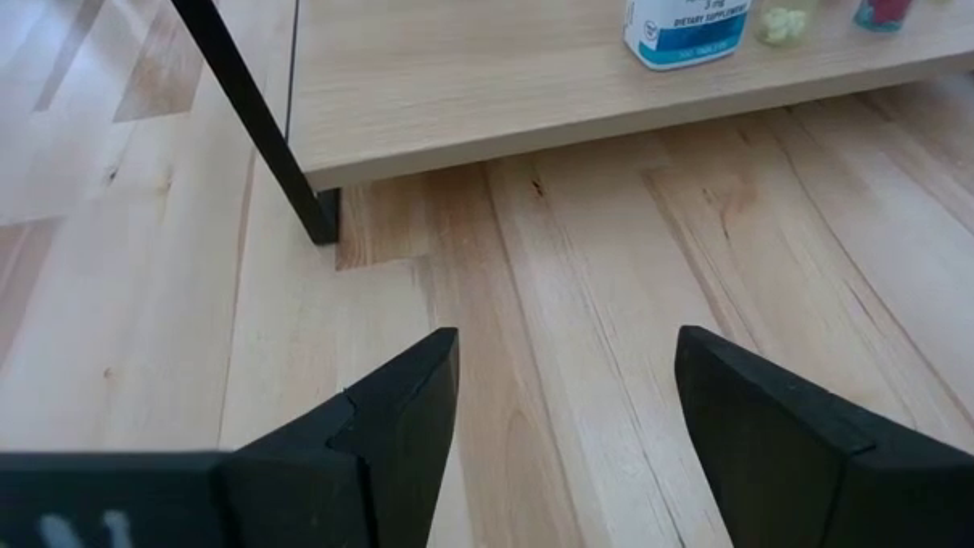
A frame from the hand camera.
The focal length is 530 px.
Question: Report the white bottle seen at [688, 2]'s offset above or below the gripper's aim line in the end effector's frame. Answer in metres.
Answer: The gripper should go 0.079 metres up.

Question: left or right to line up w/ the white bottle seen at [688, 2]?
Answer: Going by the photo, right.

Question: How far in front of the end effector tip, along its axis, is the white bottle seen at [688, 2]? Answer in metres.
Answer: Approximately 0.145 metres.

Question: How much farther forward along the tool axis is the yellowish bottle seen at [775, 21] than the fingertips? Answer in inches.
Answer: 7.1 inches forward.

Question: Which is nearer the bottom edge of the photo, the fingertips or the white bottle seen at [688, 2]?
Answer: The fingertips are nearer the bottom of the photo than the white bottle seen at [688, 2].

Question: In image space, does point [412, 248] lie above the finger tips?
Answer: Yes.

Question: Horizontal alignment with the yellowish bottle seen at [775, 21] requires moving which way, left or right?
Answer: Pretty sure it's right.

